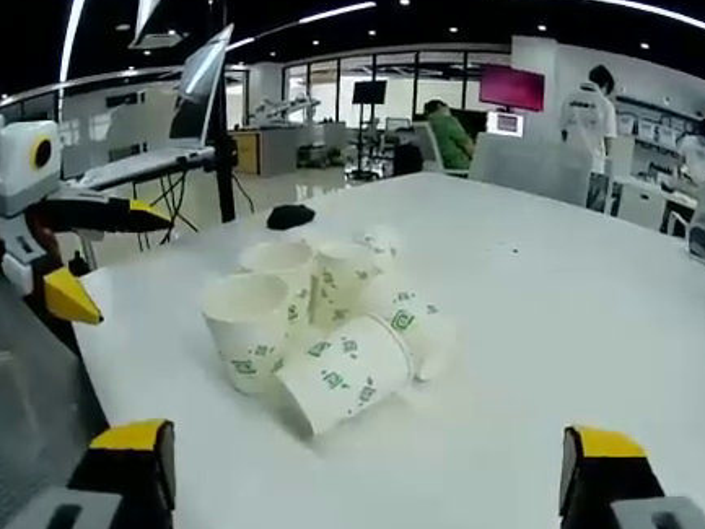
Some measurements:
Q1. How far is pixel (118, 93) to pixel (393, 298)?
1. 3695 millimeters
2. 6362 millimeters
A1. 2.

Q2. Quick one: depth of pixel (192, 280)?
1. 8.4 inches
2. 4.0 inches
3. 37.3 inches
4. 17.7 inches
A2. 4.

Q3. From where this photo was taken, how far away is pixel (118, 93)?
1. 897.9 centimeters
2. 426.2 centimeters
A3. 2.

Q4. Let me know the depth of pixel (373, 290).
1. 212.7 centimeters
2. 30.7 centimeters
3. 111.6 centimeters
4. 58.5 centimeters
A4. 2.

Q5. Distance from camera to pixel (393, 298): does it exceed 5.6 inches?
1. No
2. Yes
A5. 2.

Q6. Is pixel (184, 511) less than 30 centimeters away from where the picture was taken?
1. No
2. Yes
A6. 2.

